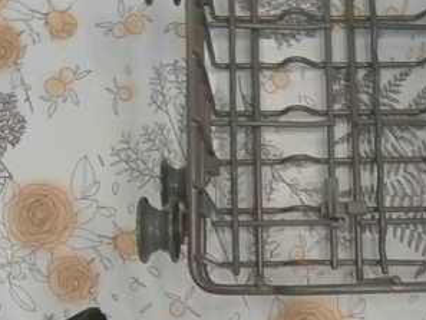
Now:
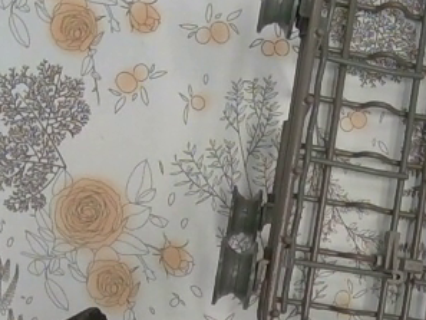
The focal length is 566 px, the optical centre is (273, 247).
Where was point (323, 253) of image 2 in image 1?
[269, 212]
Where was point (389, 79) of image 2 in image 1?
[303, 36]
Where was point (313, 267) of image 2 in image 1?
[259, 226]
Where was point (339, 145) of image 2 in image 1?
[265, 107]
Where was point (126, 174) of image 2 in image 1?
[69, 172]
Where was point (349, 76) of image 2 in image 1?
[263, 41]
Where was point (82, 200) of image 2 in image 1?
[32, 204]
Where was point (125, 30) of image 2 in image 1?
[46, 40]
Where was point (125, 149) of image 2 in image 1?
[64, 150]
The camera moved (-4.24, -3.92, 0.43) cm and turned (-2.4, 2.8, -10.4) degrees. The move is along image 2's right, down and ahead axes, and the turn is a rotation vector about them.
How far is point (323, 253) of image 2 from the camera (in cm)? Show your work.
In image 1: (269, 212)
Lens distortion: small
With the camera's turn undone = (269, 212) rotated by (2.4, -2.8, 10.4) degrees = (250, 186)
Shift in x = 250 − 323 = -73 px
Pixels from centre = 250 − 273 = -23 px
Depth = (focal length × move right − pixels from centre × move ahead) ÷ shift = (566 × (-4.24) − (-23) × 0.43) ÷ (-73) = (-2399.84 − (-9.89)) ÷ (-73) = -2389.95 ÷ (-73) = 32.7 cm
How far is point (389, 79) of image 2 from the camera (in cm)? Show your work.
In image 1: (303, 36)
Lens distortion: small
With the camera's turn undone = (303, 36) rotated by (2.4, -2.8, 10.4) degrees = (316, 16)
Shift in x = 316 − 389 = -73 px
Pixels from centre = 316 − 273 = 43 px
Depth = (focal length × move right − pixels from centre × move ahead) ÷ shift = (566 × (-4.24) − 43 × 0.43) ÷ (-73) = (-2399.84 − 18.49) ÷ (-73) = -2418.33 ÷ (-73) = 33.1 cm
